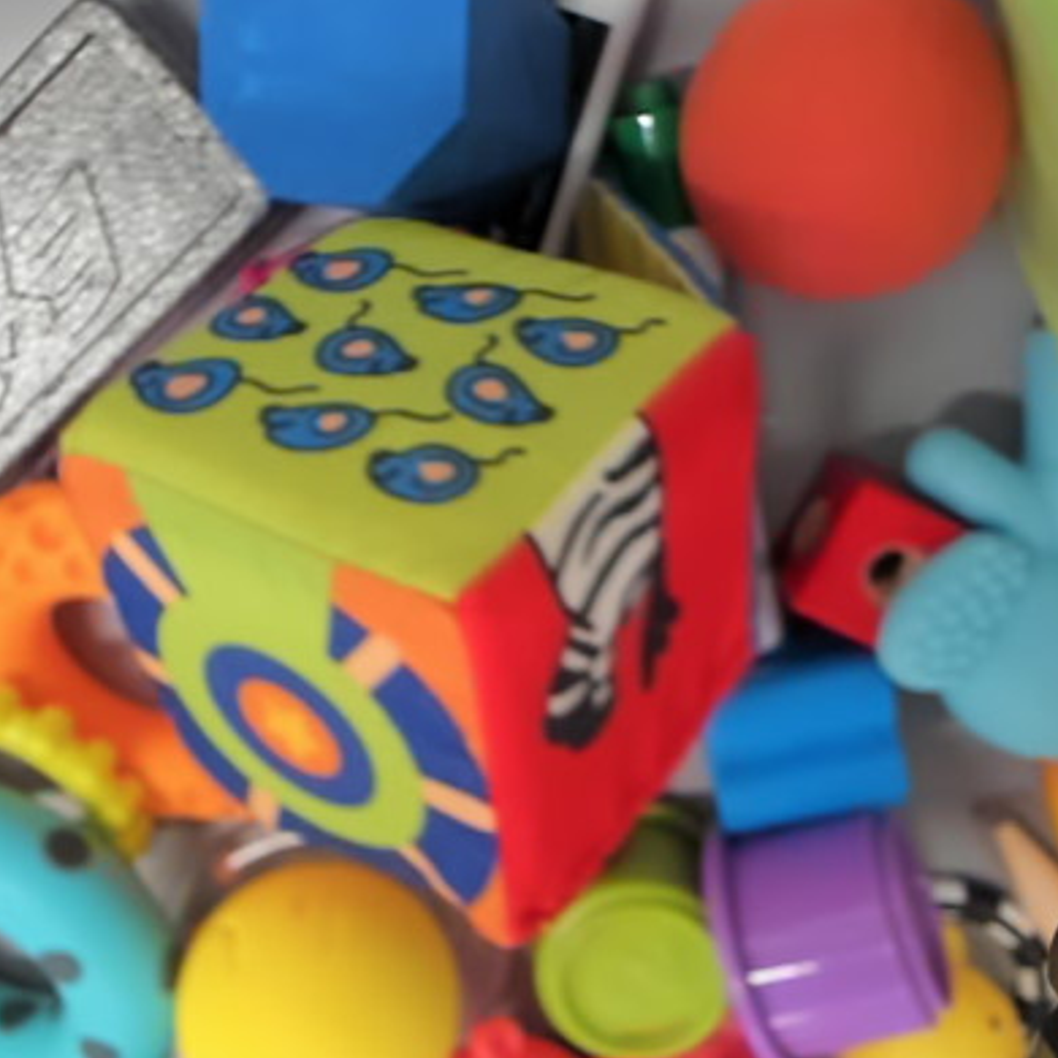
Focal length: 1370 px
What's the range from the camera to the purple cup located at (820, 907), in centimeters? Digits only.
29.0
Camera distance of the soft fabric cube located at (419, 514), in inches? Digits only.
7.0
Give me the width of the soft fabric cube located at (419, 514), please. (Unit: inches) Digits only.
4.3
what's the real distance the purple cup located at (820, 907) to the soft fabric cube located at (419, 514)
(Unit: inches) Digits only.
6.1
